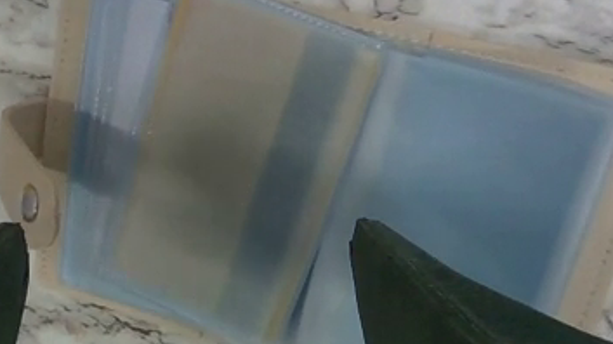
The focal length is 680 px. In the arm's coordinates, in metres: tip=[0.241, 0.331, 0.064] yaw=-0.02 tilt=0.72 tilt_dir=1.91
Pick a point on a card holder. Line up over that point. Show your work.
Card holder: pixel (216, 136)
Where the gripper would land: (234, 193)
Offset right in the image ~ -0.005 m
Offset up in the image ~ 0.015 m
Image right, in the arm's axes = (cos(yaw), sin(yaw)) = (cos(-0.02), sin(-0.02)) = (1.000, -0.020)
Image up, in the arm's axes = (-sin(yaw), cos(yaw)) = (0.020, 1.000)
Move = offset right * image right + offset up * image up = -0.005 * (1.000, -0.020) + 0.015 * (0.020, 1.000) = (-0.005, 0.015) m
New position = tip + move = (0.241, 0.331) + (-0.005, 0.015) = (0.236, 0.346) m
Length of the move = sqrt((-0.005)**2 + 0.015**2) = 0.016 m
Lined up before moving (within 0.02 m)? 0.016 < 0.02, so yes
